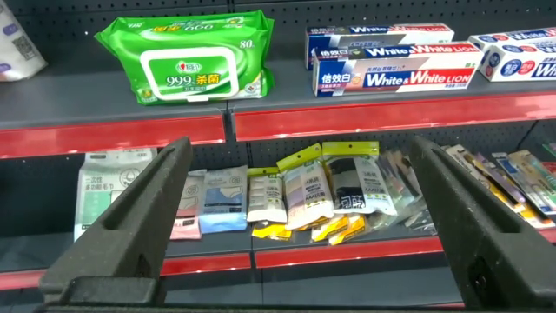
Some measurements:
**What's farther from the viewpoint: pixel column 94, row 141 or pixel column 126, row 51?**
pixel column 94, row 141

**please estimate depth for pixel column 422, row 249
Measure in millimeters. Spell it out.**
six hundred ninety-two millimetres

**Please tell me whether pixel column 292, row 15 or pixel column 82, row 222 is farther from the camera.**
pixel column 82, row 222

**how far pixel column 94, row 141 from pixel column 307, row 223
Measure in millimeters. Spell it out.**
four hundred seventy millimetres

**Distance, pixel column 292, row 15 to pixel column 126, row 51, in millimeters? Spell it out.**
three hundred fifty-nine millimetres

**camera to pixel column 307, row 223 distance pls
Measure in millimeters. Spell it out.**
six hundred eighty-three millimetres

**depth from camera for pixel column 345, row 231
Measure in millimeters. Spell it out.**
six hundred sixty-six millimetres

